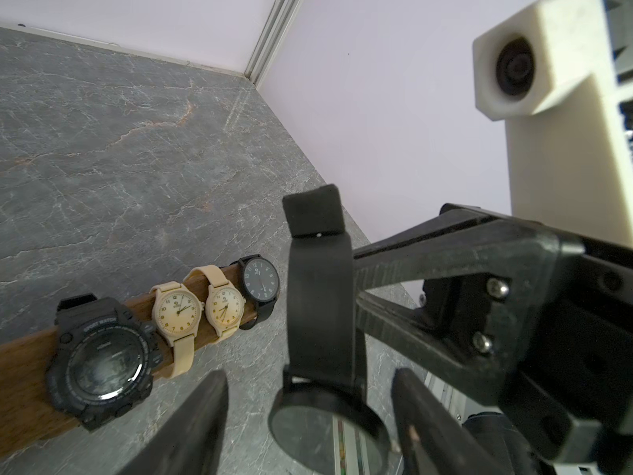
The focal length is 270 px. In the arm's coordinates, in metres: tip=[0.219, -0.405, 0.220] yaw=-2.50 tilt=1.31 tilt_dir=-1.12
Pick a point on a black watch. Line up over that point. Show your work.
Black watch: at (326, 424)
Going straight down, the gripper lands at: (305, 385)
Gap right in the picture ≈ -0.001 m
Gap up in the picture ≈ -0.013 m
Picture right, in the arm's axes = (cos(yaw), sin(yaw)) = (cos(-2.50), sin(-2.50)) = (-0.801, -0.598)
Picture up, in the arm's axes = (-sin(yaw), cos(yaw)) = (0.598, -0.801)
Move = gap right × picture right + gap up × picture up = -0.001 × (-0.801, -0.598) + (-0.013) × (0.598, -0.801) = (-0.007, 0.011) m
Target = tip + move = (0.219, -0.405) + (-0.007, 0.011) = (0.212, -0.394) m
Distance to move = √((-0.007)² + 0.011²) = 0.013 m
Lined up before the move (within 0.02 m)? 0.013 < 0.02, so yes
